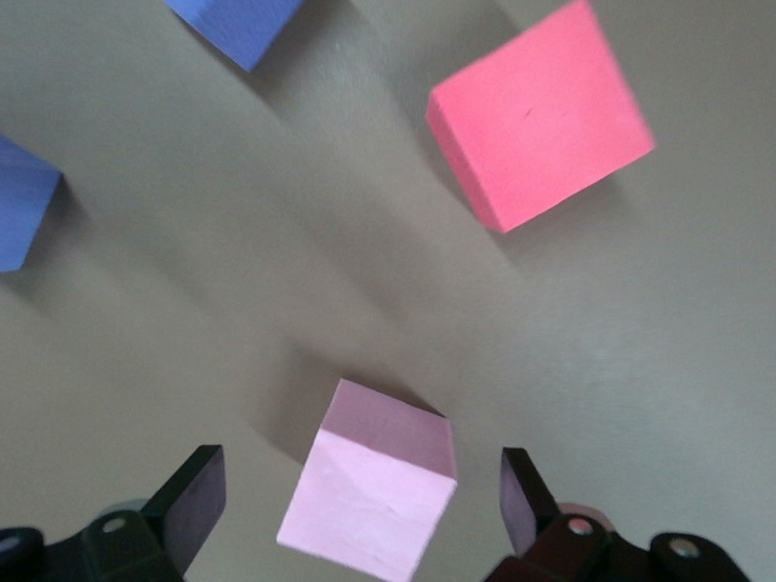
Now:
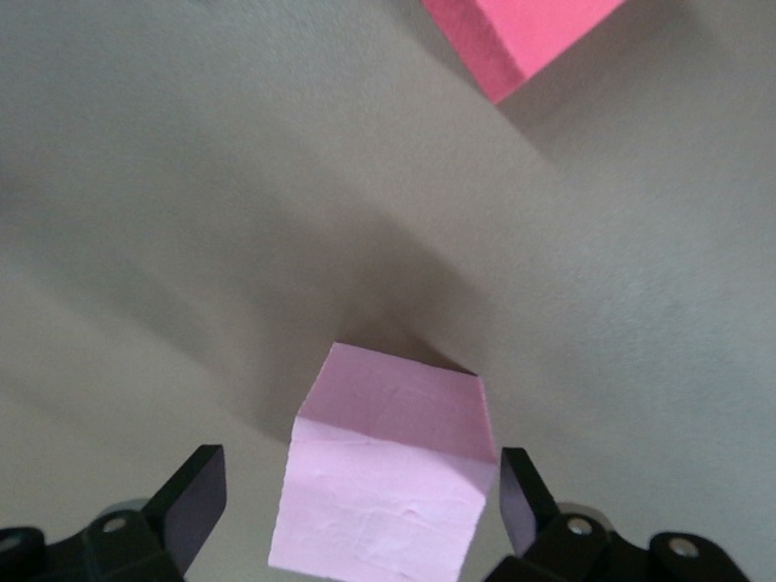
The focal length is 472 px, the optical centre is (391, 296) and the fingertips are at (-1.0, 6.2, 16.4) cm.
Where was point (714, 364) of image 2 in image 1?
[621, 430]
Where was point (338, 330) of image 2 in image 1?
[343, 371]
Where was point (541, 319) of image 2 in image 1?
[498, 381]
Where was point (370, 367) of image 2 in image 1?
[368, 401]
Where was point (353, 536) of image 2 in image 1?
[345, 524]
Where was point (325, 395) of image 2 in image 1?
[338, 416]
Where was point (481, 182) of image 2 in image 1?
[467, 277]
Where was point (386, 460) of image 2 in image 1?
[379, 468]
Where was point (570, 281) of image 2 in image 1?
[522, 356]
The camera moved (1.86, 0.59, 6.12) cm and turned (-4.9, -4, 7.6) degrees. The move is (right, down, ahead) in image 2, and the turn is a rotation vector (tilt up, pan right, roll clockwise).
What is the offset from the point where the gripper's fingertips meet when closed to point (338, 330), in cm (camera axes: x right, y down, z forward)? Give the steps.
Same point in image 1: (343, 371)
Lens distortion: small
Corrected for the turn = (343, 371) rotated by (4.9, 4, -7.6) degrees = (384, 333)
Shift in x = 384 − 338 = 46 px
Pixels from centre = 384 − 391 = -7 px
Depth = (focal length × move right − pixels from centre × move ahead) ÷ shift = (472 × 1.86 − (-7) × 6.12) ÷ 46 = (877.92 − (-42.84)) ÷ 46 = 920.76 ÷ 46 = 20.0 cm
Right of the camera = (x − centre x) × depth ÷ focal length = (338 − 391) × 20.0 ÷ 472 = -2.2 cm
Down from the camera = (y − centre y) × depth ÷ focal length = (330 − 296) × 20.0 ÷ 472 = 1.4 cm
Offset = (right, down, depth) − fingertips = (-2.2, 1.4, 20.0) − (-1.0, 6.2, 16.4) = (-1.2, -4.8, 3.6) cm
Would closing now pinch that exact spot? no
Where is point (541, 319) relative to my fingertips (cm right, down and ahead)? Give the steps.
Same point in image 1: (498, 381)
Lens distortion: small
Corrected for the turn = (498, 381) rotated by (4.9, 4, -7.6) degrees = (540, 324)
Shift in y = 324 − 319 = 5 px, too small to triangulate
Depth by eye ≈ 18.6 cm
Right of the camera = (x − centre x) × depth ÷ focal length = (541 − 391) × 18.6 ÷ 472 = 5.9 cm
Down from the camera = (y − centre y) × depth ÷ focal length = (319 − 296) × 18.6 ÷ 472 = 0.9 cm
Offset = (right, down, depth) − fingertips = (5.9, 0.9, 18.6) − (-1.0, 6.2, 16.4) = (6.9, -5.3, 2.2) cm
Would closing now pinch that exact spot? no
